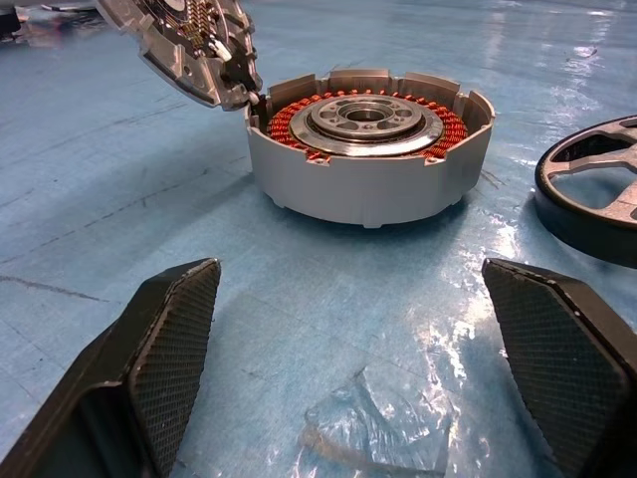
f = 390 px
Tell me which of pixel column 583, row 140 and the housing at column 370, row 144 sits nearer to the lens.
the housing at column 370, row 144
Could you work out the distance between the housing at column 370, row 144 and pixel column 618, row 80?
23.9 centimetres
i need the depth for pixel column 499, row 149
19.2 centimetres
Which is at a greater distance from the camera, pixel column 595, row 52 or pixel column 166, row 413?
pixel column 595, row 52
Estimate how far from the lens pixel column 441, row 387 is.
9.6 centimetres
Tell me if pixel column 618, row 80 is beyond 12 centimetres from the camera. (Y/N)
Y
Does pixel column 366, row 52 lie beyond 65 centimetres of the camera? (Y/N)
N
Please compute the straight-line distance between pixel column 441, row 387 and pixel column 595, row 52.
35.0 centimetres
